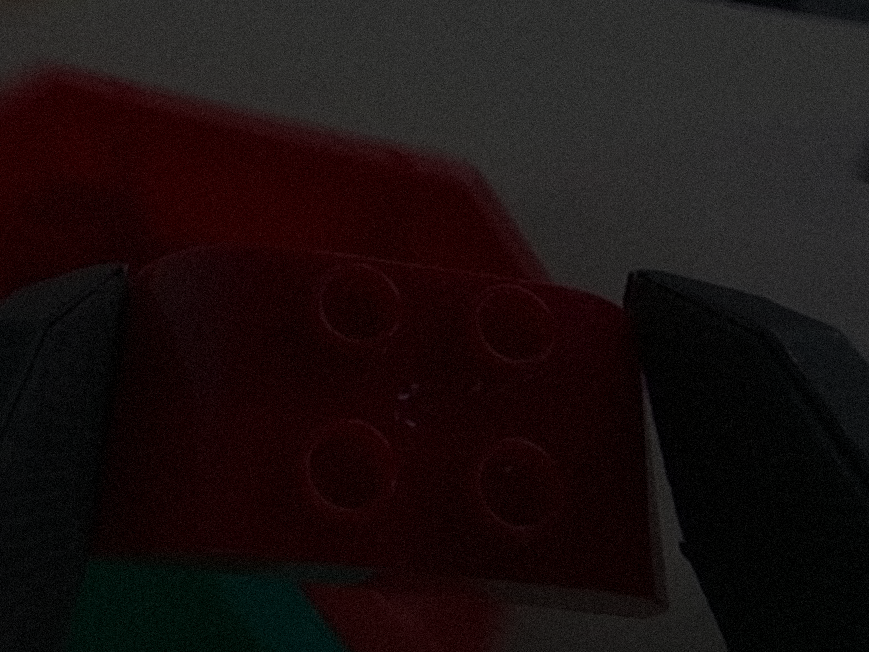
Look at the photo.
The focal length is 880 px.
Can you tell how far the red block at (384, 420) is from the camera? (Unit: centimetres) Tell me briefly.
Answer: Close to 8.5 cm.
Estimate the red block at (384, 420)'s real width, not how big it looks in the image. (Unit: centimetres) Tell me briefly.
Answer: 3.1 cm or so.
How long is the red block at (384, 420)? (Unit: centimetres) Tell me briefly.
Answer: Maybe 5.5 cm.
